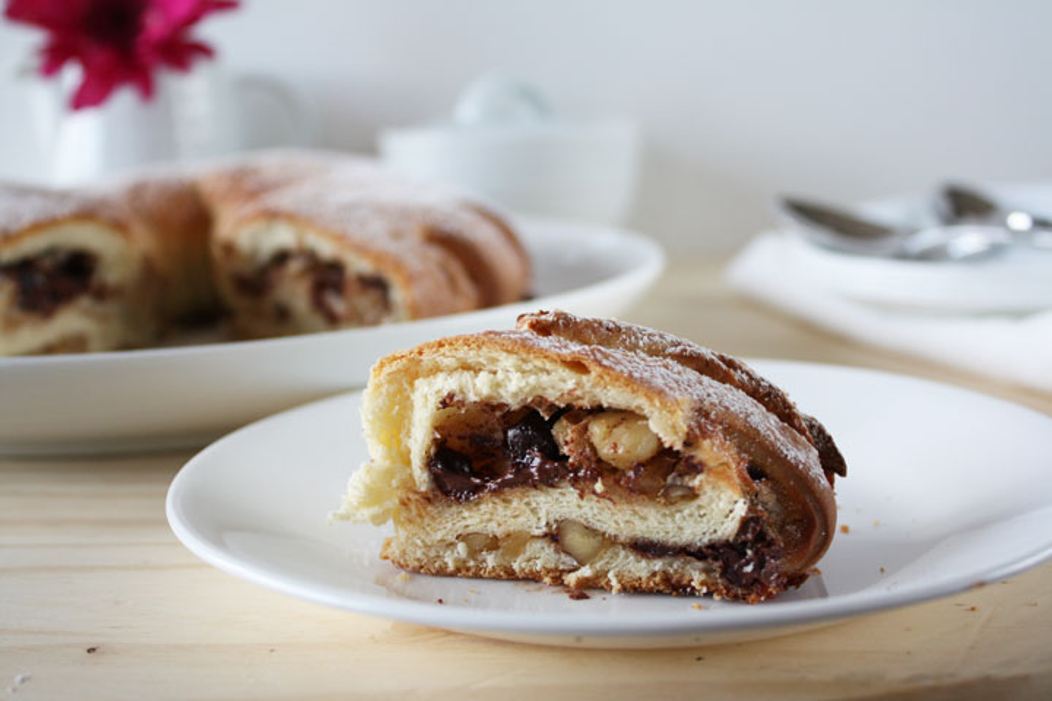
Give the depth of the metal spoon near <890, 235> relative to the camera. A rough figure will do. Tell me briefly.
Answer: Maybe 27 inches.
